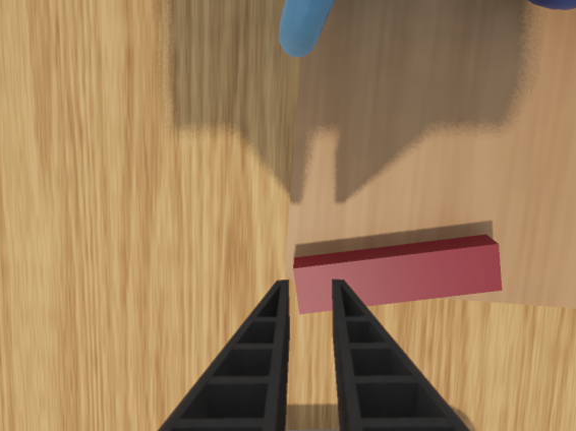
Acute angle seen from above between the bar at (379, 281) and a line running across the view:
8°
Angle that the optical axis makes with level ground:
76°
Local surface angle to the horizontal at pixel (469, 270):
0°
